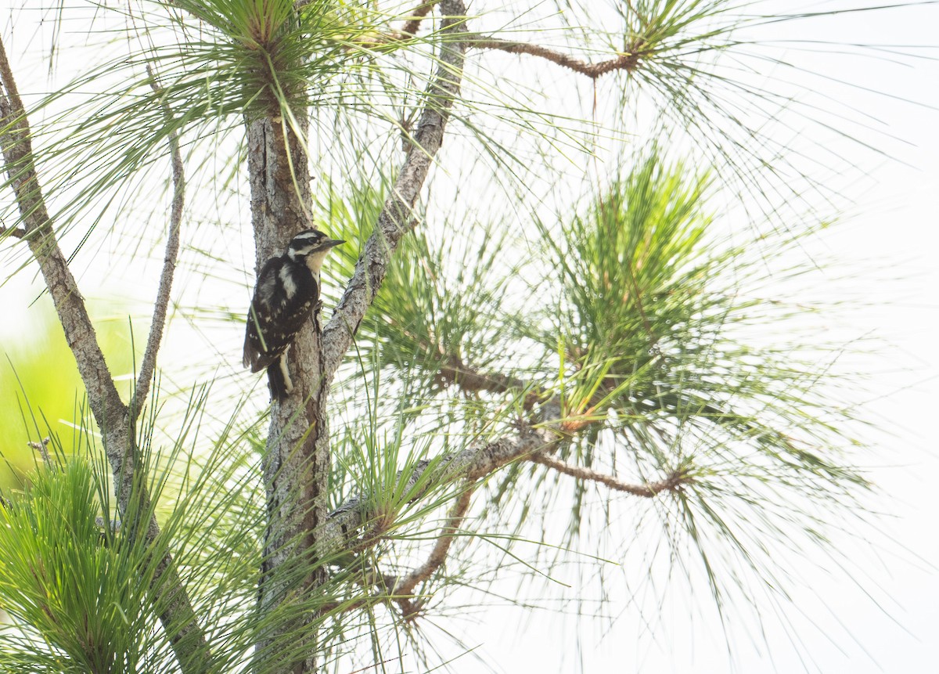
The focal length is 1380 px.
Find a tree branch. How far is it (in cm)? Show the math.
Location: (167, 259)
Endpoints: (139, 414), (150, 67)
Size in pixels = √((150 − 139)² + (414 − 67)²) = 347 px
Actual size ≈ 27.0 cm
Distance = focal length × actual size / size in pixels = 1380 × 27.0 / 347 = 107.4 cm
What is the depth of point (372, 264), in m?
1.22
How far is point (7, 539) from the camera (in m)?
0.98
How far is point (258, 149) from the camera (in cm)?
110.5
